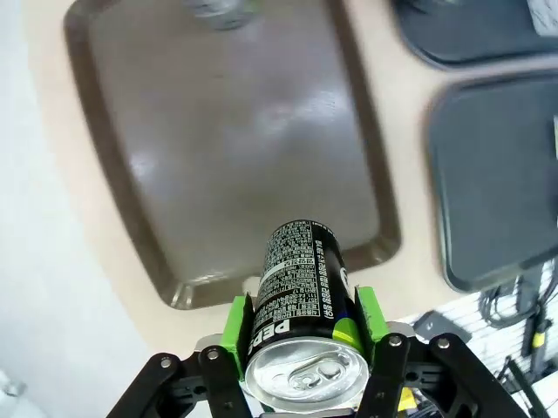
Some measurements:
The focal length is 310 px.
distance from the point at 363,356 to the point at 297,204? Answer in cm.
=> 23.6
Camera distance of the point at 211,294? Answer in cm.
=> 36.7
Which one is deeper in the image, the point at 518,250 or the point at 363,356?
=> point at 518,250
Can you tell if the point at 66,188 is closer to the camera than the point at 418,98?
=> no
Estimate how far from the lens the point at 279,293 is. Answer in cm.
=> 12.8
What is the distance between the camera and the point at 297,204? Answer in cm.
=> 33.0
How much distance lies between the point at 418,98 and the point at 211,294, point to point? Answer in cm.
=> 32.1
